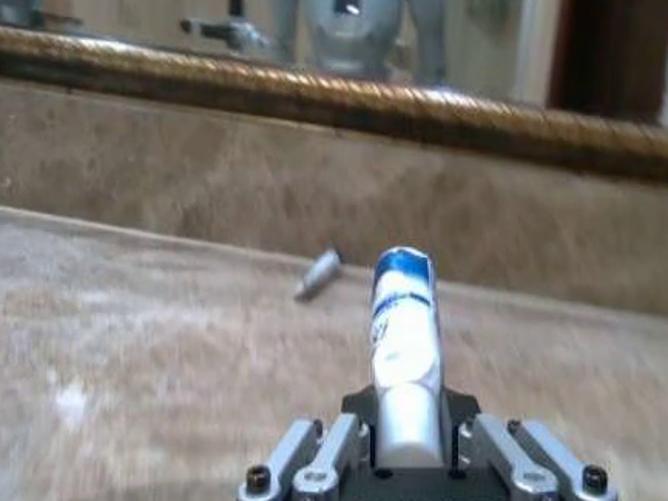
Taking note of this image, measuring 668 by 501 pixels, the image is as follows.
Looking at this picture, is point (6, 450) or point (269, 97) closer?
point (6, 450)

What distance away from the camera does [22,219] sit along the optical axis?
0.662 meters

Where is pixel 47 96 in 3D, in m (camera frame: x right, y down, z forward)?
(-0.354, -0.144, 0.656)

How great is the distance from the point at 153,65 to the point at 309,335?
327mm

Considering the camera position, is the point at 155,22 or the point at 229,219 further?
the point at 155,22

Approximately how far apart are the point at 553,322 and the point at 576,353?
52mm

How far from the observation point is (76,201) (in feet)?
2.203

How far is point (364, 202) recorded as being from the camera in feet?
1.995

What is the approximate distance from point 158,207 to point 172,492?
0.386m

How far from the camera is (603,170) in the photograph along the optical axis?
0.568 meters

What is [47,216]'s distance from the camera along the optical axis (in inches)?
26.58

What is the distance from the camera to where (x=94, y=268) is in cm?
56.4

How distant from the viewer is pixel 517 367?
1.516 ft

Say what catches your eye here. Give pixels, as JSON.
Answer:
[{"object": "tube", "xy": [401, 324]}]

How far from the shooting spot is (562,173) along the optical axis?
0.567m

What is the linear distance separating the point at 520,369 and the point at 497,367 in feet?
0.077

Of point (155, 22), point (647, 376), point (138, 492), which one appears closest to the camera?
point (138, 492)

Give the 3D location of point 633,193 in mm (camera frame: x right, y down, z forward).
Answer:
(359, -51, 568)
